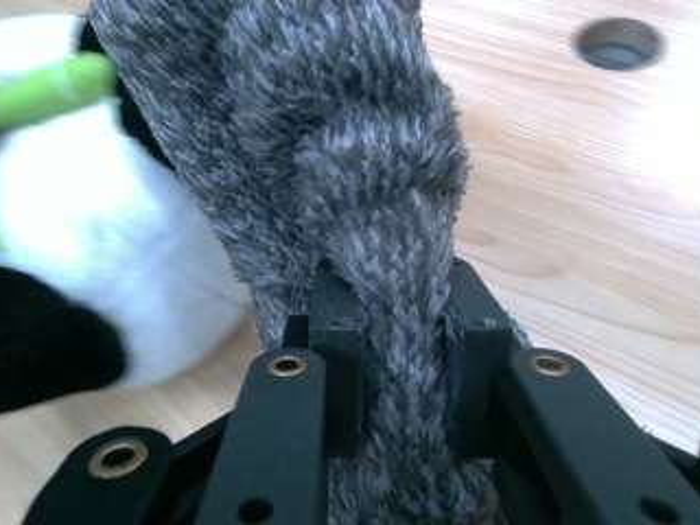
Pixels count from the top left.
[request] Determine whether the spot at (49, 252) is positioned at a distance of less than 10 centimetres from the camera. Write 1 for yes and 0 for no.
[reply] 0
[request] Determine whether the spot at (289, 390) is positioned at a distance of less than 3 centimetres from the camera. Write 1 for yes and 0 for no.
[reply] 0
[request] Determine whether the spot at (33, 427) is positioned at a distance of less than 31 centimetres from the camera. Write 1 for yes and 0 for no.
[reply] 1
